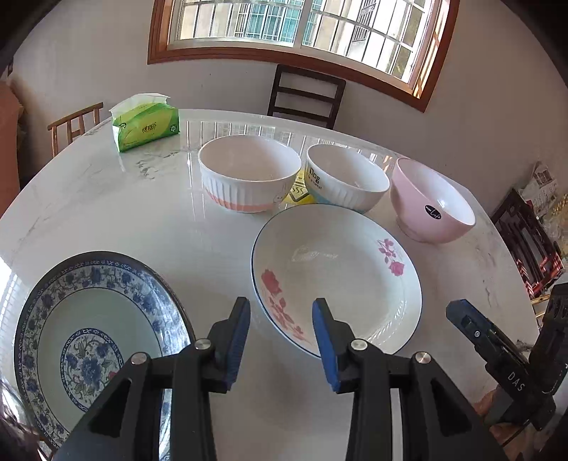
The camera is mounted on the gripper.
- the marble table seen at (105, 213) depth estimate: 21.0 cm
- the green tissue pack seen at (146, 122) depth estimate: 29.9 cm
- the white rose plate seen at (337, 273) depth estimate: 21.8 cm
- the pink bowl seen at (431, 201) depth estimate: 20.5 cm
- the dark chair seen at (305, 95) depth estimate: 87.5 cm
